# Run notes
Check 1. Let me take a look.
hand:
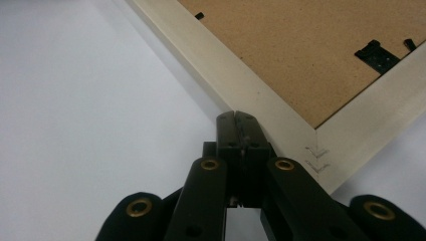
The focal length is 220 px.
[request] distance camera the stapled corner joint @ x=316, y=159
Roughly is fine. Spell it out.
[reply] Three inches
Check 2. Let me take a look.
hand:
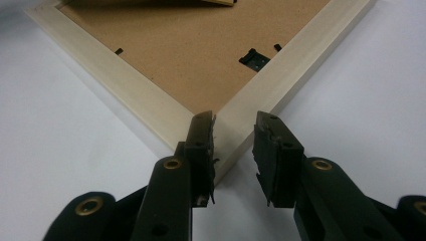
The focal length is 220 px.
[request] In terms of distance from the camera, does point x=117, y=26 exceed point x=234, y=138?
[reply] Yes
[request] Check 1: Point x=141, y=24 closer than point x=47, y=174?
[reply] No
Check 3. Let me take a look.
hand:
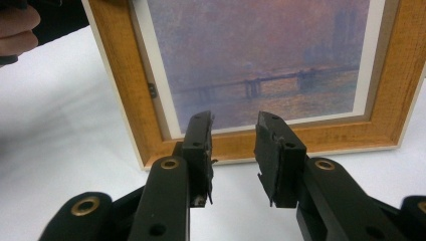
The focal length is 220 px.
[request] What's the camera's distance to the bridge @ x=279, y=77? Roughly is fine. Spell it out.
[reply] Seven inches
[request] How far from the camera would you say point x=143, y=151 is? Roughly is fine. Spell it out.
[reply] Nine inches
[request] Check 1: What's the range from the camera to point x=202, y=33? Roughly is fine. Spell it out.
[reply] Five inches
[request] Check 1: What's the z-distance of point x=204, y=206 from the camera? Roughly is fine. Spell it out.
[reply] Two inches
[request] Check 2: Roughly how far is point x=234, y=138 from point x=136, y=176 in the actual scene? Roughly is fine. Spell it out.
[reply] Three inches
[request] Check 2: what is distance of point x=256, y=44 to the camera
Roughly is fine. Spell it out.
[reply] Six inches
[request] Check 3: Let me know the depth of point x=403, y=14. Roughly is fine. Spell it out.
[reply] Six inches
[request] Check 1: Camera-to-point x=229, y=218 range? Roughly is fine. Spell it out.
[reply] Four inches
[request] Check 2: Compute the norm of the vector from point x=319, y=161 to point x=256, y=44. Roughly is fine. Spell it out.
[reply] Four inches
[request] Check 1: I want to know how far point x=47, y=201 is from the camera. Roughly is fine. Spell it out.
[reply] Five inches
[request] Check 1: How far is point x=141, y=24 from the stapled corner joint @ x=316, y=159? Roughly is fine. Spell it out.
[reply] Six inches
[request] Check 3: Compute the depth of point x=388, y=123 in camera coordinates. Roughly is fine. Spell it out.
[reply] Eight inches
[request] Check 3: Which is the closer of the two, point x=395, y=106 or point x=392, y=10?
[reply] Point x=392, y=10
